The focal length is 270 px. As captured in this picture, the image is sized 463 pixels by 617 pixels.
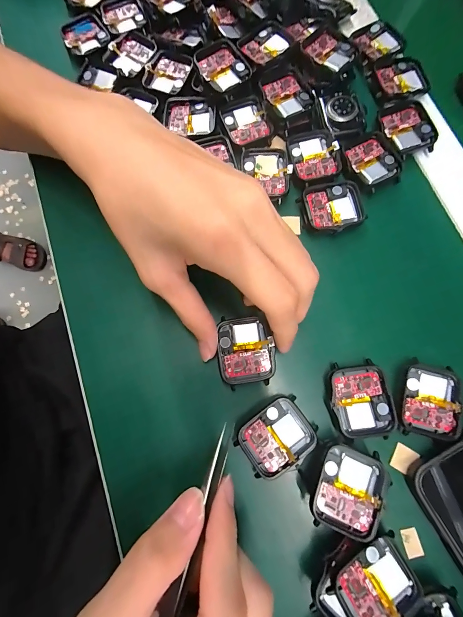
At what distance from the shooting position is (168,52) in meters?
0.234

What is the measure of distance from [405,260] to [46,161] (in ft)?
0.970

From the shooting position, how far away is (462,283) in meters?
0.202

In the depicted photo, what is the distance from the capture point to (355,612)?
0.474ft

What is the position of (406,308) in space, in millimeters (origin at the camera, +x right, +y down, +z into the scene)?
(131, 0, 205)

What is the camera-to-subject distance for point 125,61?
0.237 m

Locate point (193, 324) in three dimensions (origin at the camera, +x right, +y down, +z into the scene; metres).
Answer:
(-0.024, 0.010, 0.173)

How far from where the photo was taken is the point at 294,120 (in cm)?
21.7

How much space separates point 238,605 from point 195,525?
3.2 centimetres

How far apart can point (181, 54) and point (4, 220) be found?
3.820 ft

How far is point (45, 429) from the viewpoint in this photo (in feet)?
1.123

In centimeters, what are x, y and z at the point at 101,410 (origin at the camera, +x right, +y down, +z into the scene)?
(-9.4, 7.4, 19.9)

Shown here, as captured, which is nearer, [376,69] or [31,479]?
[376,69]

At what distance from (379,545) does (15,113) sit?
331 mm

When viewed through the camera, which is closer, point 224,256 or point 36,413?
point 224,256

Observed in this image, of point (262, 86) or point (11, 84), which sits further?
point (262, 86)

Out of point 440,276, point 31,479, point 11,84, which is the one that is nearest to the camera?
point 11,84

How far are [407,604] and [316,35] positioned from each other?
0.389 m

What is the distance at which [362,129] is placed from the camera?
0.219 m

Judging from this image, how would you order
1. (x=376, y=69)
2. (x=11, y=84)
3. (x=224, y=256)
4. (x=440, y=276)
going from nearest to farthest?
(x=224, y=256), (x=11, y=84), (x=440, y=276), (x=376, y=69)

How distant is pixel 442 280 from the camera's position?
20.4cm

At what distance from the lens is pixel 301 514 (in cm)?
20.0

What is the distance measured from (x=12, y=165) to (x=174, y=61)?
119.9cm
